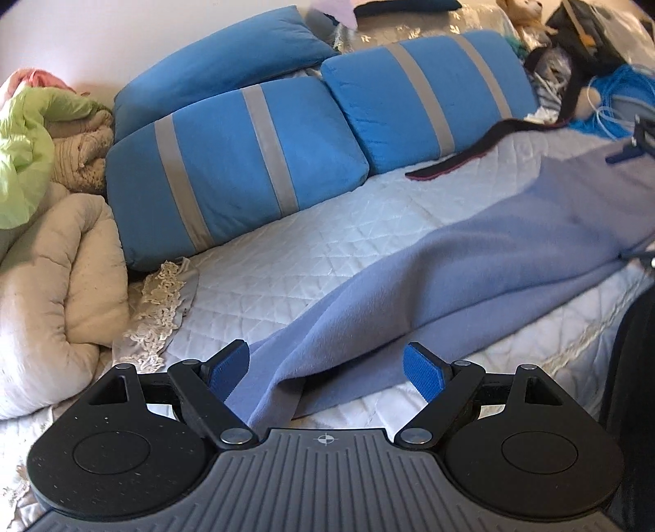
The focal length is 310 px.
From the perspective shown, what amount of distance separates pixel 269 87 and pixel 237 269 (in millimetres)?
432

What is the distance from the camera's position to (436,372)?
0.348ft

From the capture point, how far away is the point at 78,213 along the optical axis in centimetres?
42.3

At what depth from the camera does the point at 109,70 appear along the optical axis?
26.86 inches

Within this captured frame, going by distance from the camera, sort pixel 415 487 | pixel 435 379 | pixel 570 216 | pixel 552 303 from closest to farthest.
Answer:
pixel 415 487
pixel 435 379
pixel 552 303
pixel 570 216

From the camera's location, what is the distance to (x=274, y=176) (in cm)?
61.1

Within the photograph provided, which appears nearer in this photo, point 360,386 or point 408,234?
point 360,386

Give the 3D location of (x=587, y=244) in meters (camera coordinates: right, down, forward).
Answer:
(0.276, -0.033, 0.232)

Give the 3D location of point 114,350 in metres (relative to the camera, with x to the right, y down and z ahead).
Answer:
(-0.299, 0.105, 0.348)

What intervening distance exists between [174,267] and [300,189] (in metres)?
0.32

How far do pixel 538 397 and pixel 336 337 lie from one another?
0.522ft

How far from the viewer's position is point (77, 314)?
1.251 ft

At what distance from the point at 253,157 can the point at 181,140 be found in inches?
6.62

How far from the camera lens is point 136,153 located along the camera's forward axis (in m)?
0.55

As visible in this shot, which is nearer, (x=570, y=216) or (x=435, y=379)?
(x=435, y=379)

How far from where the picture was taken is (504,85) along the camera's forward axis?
60.4 cm

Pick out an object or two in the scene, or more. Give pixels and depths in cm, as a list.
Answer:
- bed [328, 246]: 47.2 cm
- blue garment [471, 262]: 25.5 cm

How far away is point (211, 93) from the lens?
25.16 inches
